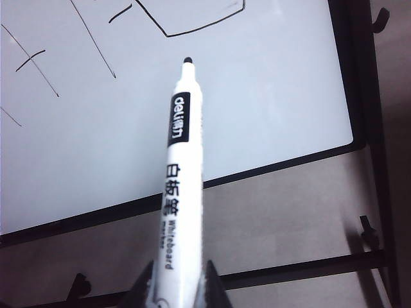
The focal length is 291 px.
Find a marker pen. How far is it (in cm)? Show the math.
Position in the image: (181, 173)
Edges: (165, 184), (202, 187)
Span in the image = sqrt((202 - 165)^2 + (187 - 184)^2) = 37 px
True span ≈ 1.4 cm
Depth = focal length * true span / span in the image = 291 * 1.4 / 37 = 11.0 cm
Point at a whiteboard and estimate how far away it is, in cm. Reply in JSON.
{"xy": [269, 109], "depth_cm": 42.0}
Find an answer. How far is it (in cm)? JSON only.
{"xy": [192, 29], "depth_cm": 35.2}
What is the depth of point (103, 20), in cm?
35.2
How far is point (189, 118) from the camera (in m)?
0.122
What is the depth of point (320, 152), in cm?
46.8
